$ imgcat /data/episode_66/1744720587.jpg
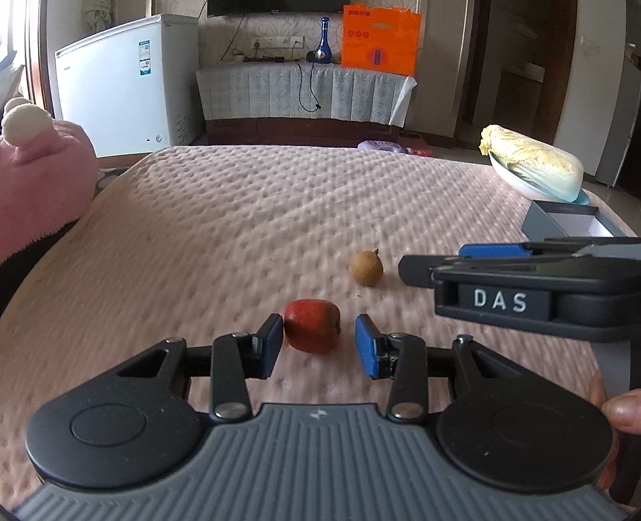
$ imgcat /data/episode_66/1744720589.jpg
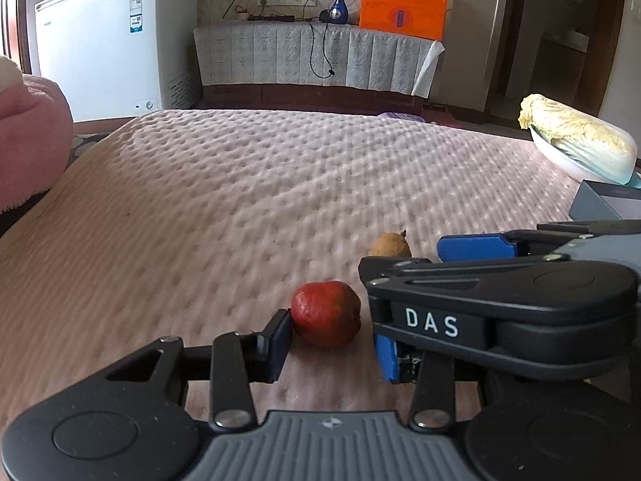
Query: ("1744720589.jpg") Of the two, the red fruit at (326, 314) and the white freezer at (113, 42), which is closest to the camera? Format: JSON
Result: {"result": "red fruit"}
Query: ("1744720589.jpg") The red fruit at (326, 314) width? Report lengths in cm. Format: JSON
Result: {"result_cm": 3.1}
